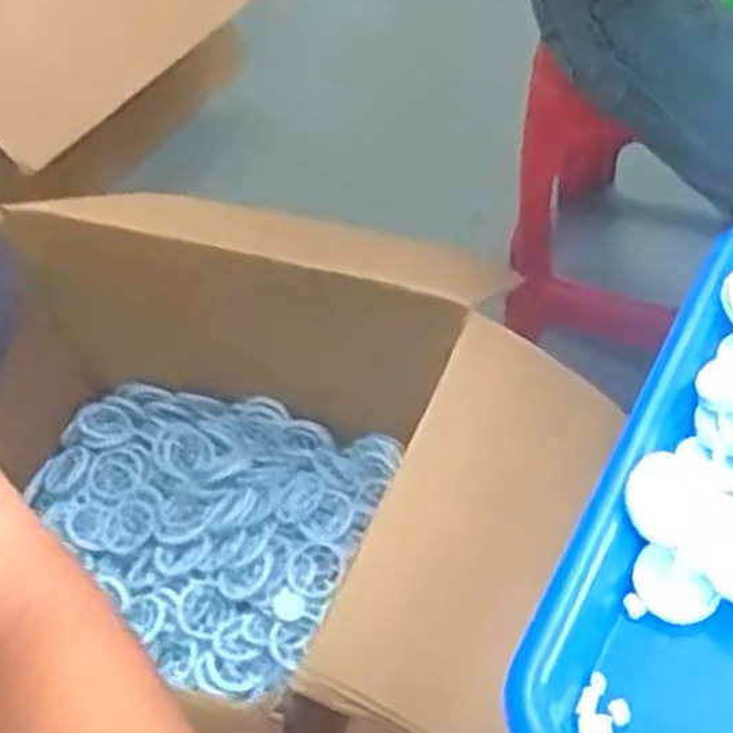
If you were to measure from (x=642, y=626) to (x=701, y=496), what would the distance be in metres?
0.050

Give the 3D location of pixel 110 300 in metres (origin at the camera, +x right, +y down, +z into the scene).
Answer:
(-0.264, -0.072, 1.166)

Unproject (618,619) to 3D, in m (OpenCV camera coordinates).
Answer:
(0.086, 0.086, 0.361)

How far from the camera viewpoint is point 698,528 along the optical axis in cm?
36.4

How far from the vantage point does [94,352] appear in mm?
1247

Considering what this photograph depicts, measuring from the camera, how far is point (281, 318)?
1.032 metres

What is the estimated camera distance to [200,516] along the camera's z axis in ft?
3.747

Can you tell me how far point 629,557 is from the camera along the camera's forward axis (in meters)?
0.365

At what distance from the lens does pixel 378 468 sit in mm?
1123

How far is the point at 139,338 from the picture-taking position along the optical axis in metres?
1.196

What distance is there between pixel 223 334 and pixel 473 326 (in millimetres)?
341

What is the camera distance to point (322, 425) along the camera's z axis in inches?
45.33

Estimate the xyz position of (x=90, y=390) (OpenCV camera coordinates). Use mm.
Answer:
(-308, 24, 1272)

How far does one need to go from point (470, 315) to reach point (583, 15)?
11.59 inches

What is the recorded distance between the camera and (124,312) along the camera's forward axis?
1173 millimetres

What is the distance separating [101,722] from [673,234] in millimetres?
1297

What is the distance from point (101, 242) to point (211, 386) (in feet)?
0.649

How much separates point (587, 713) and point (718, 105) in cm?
66.4
